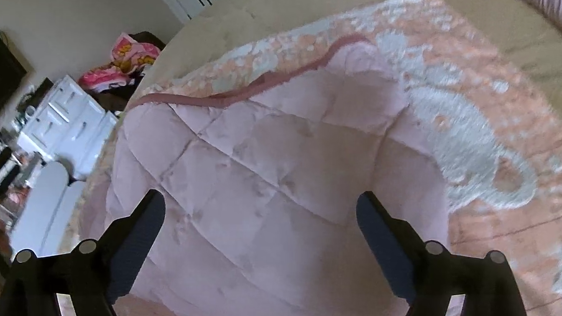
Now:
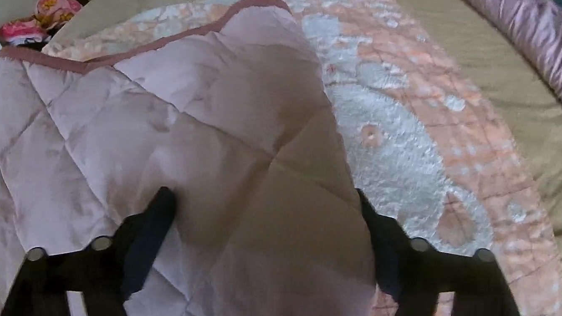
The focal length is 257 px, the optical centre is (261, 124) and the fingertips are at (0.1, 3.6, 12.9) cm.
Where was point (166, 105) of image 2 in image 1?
[305, 120]
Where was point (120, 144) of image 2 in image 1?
[281, 148]
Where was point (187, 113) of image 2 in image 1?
[324, 122]
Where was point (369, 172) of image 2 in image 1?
[443, 148]
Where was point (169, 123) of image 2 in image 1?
[312, 131]
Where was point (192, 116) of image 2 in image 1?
[328, 123]
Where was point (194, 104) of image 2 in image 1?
[327, 116]
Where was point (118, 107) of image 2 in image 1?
[272, 125]
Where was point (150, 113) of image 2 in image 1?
[296, 126]
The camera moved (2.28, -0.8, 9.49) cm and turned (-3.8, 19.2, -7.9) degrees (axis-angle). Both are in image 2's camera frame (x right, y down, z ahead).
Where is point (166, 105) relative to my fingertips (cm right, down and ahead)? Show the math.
Same point in image 1: (305, 120)
Lens distortion: too large to triangulate
Estimated depth ~ 15.7 cm
Right of the camera ~ -6.1 cm
Down from the camera ~ -1.3 cm
Offset = (right, down, depth) - fingertips = (-6.1, -1.3, 15.7) - (0.1, 3.6, 12.9) = (-6.2, -4.9, 2.8) cm
Would closing now pinch that exact spot? no
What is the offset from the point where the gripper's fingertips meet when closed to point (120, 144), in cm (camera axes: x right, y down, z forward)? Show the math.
Same point in image 1: (281, 148)
Lens distortion: too large to triangulate
Estimated depth ~ 14.1 cm
Right of the camera ~ -8.7 cm
Down from the camera ~ 1.2 cm
Offset = (right, down, depth) - fingertips = (-8.7, 1.2, 14.1) - (0.1, 3.6, 12.9) = (-8.8, -2.4, 1.2) cm
Would closing now pinch that exact spot? no
